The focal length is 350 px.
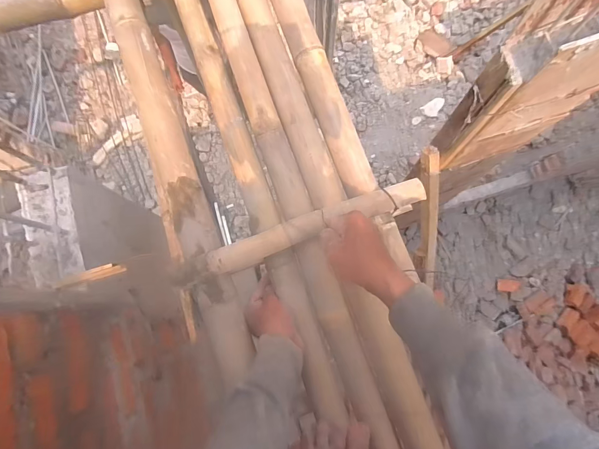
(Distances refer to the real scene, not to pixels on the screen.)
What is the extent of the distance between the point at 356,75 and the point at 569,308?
2.220 m

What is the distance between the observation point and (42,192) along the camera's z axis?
0.660m

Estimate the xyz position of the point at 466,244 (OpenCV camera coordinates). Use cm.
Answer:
(116.6, 14.1, 240.0)

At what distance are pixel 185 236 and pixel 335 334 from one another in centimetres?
28.2

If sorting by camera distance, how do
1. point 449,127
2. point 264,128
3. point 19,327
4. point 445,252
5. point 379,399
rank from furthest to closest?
point 445,252 → point 449,127 → point 264,128 → point 379,399 → point 19,327

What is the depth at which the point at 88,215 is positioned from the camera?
2.289 feet

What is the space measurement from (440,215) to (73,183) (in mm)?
2184

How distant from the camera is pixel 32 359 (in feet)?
1.517

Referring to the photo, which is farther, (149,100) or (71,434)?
(149,100)

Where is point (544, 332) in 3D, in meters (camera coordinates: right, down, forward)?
(1.581, 0.698, 2.206)

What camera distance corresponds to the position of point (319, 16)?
5.808 feet

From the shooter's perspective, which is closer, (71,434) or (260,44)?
(71,434)

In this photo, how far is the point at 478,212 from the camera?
244.9 cm

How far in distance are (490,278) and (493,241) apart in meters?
0.259

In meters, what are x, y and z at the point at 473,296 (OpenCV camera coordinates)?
(1.162, 0.482, 2.303)

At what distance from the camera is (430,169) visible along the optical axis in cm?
115.2

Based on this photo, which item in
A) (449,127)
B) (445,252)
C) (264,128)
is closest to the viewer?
(264,128)

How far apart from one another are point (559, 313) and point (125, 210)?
2601mm

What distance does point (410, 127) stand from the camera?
8.443ft

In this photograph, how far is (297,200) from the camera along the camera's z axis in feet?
1.927

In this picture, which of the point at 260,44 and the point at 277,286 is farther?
the point at 260,44

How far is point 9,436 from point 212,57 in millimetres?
593

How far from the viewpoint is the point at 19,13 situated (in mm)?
701
